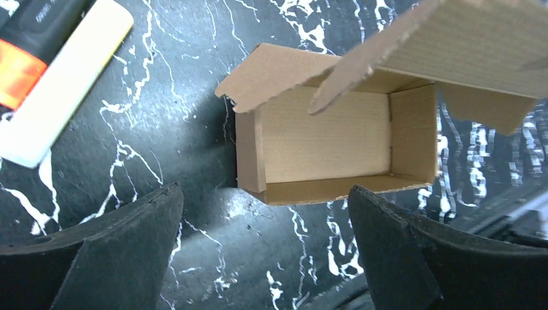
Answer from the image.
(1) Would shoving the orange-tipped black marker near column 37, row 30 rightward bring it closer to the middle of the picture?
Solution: yes
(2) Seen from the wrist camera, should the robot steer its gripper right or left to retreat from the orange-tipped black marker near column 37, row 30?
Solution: right
